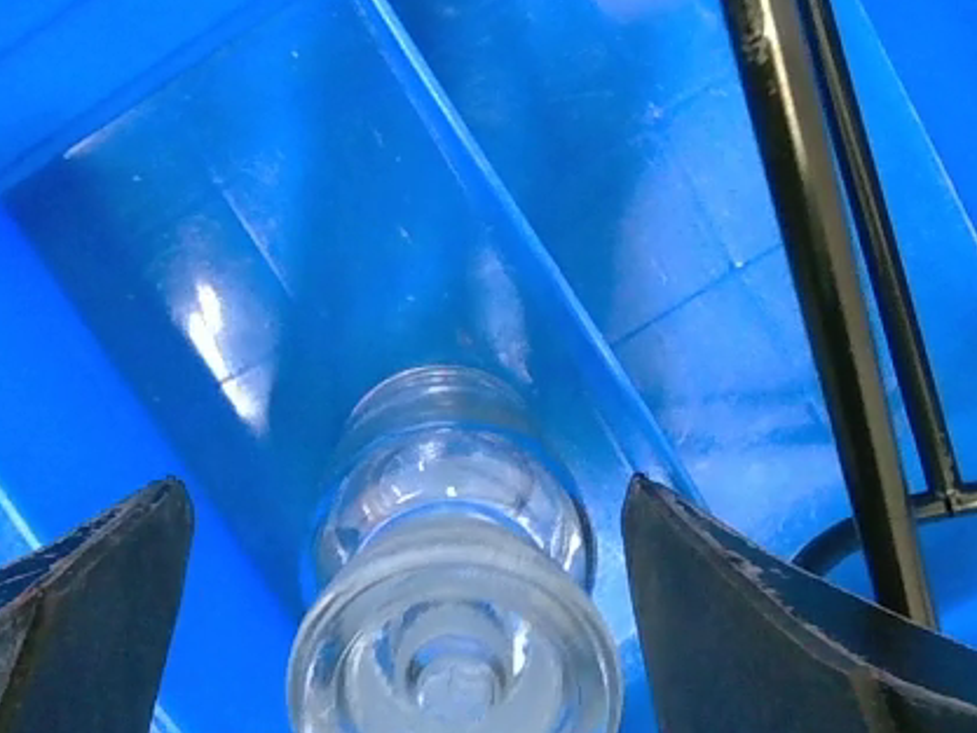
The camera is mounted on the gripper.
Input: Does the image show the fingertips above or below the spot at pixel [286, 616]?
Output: Above.
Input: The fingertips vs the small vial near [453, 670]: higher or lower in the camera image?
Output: Higher.
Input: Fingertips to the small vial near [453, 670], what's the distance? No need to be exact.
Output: Around 49 mm.
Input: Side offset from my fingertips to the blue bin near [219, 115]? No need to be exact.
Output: Left 36 mm.
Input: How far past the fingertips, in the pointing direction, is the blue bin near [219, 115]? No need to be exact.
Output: Around 71 mm.
